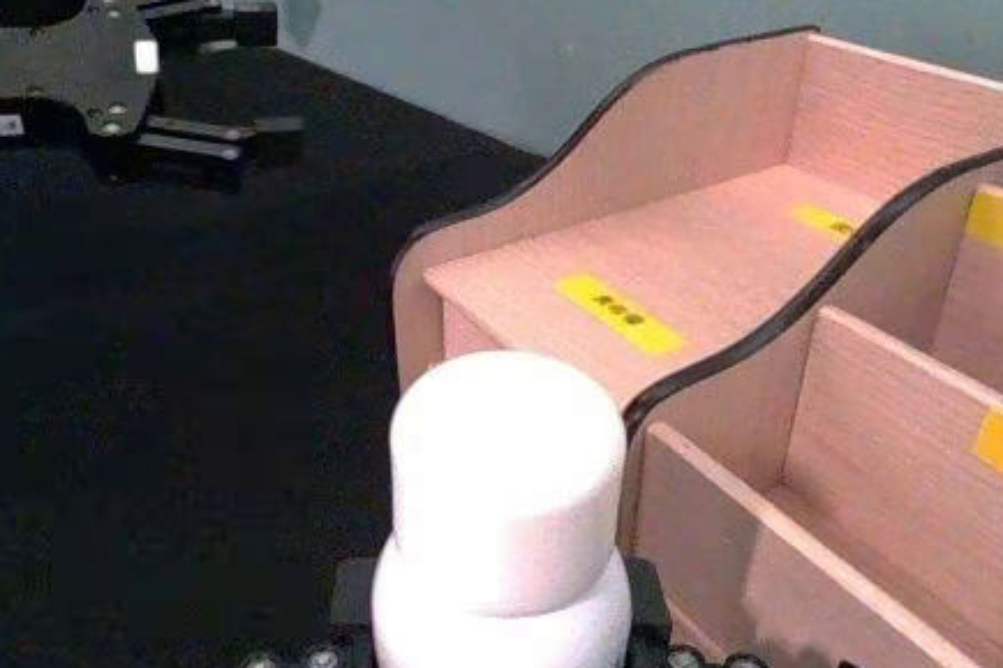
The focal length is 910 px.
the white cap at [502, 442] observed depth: 0.122 m
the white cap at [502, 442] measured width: 0.031 m
